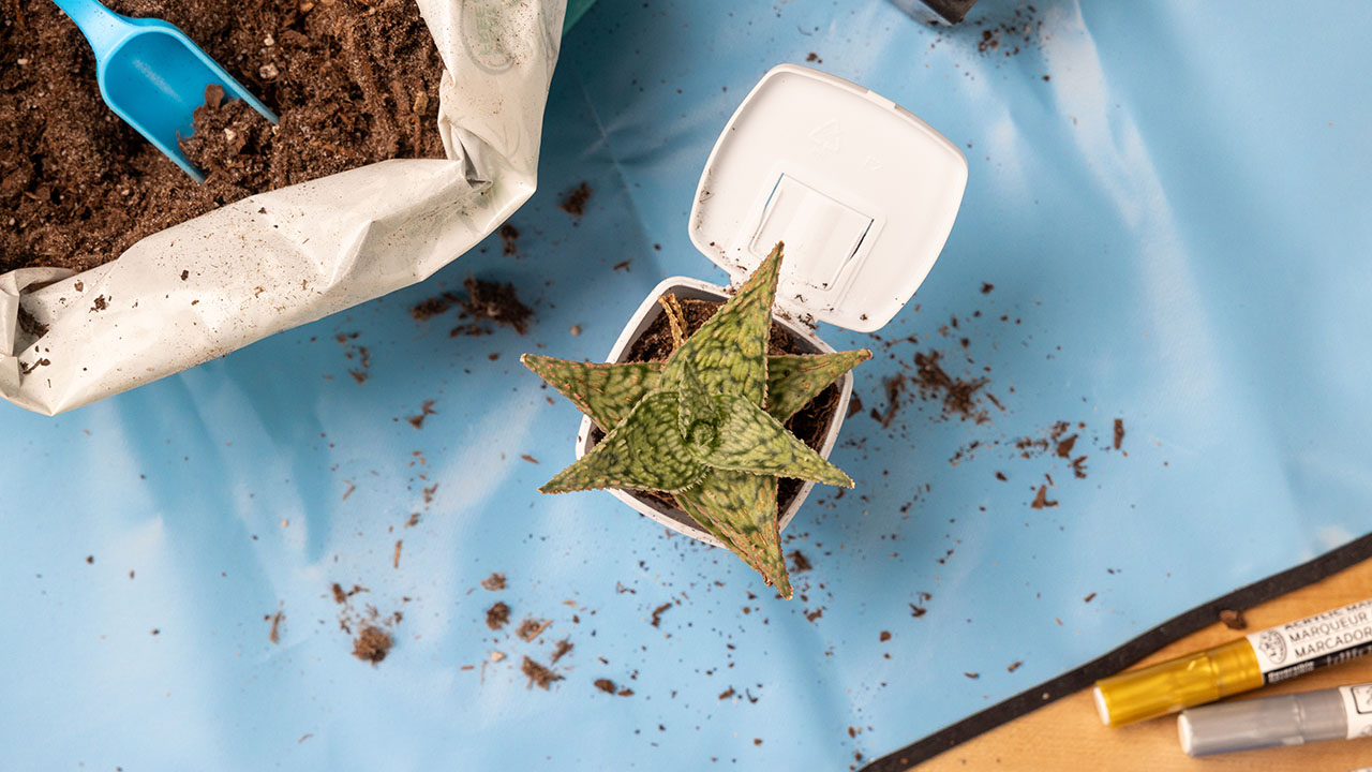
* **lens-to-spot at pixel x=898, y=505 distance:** 31.9 cm
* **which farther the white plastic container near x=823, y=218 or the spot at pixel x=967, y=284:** The spot at pixel x=967, y=284
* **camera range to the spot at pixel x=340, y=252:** 26.0 cm
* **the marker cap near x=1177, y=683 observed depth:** 30.0 cm
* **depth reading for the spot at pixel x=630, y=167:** 32.0 cm
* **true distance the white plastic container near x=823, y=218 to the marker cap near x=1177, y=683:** 18.5 cm
